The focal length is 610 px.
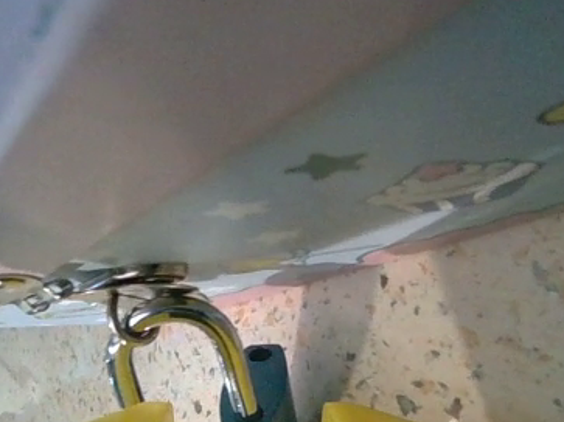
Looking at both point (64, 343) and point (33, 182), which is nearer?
point (33, 182)

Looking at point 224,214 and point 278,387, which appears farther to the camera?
point 278,387

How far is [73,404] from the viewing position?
233mm

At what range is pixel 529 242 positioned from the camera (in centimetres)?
8.9

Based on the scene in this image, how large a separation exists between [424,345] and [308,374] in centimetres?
3.1

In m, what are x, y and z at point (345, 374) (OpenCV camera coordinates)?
(0.012, 0.031, 0.116)

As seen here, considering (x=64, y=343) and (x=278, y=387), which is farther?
(x=64, y=343)

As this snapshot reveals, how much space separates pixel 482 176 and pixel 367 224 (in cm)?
1.7

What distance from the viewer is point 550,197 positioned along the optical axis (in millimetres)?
77

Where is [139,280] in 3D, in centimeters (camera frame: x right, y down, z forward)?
(-2.0, 1.0, 8.6)

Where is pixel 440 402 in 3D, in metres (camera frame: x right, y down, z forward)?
(0.025, 0.030, 0.099)

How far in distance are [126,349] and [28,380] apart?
0.740ft

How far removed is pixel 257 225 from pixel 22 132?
0.034 meters

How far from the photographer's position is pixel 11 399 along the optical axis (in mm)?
310

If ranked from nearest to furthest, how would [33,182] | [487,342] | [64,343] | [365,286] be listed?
[33,182] → [487,342] → [365,286] → [64,343]

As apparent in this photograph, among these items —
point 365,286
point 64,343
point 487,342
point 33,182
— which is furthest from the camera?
point 64,343

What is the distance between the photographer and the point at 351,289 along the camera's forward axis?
11.6 centimetres

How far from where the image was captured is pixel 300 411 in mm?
125

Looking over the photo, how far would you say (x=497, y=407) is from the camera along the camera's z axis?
91 mm

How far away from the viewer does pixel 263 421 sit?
9.9 cm

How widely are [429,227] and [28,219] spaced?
0.169 ft

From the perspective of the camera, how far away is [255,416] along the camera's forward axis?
9.9 cm
